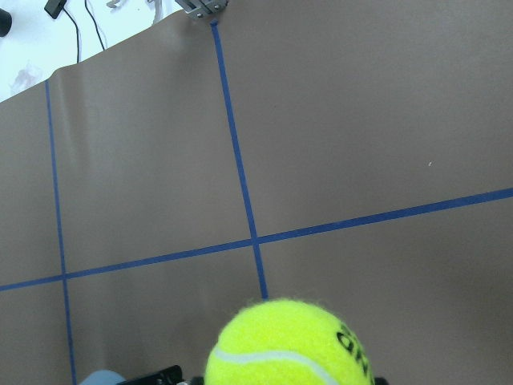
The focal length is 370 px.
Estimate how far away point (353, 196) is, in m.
0.484
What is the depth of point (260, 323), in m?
0.151
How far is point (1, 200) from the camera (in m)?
0.782
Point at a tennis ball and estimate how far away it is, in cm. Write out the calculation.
Location: (280, 341)
Edge pixels: (217, 342), (359, 342)
Apparent size = 359 − 217 = 142 px
True size ≈ 5.8 cm
Distance from the camera = focal length × true size ÷ apparent size = 370 × 5.8 ÷ 142 = 15.1 cm
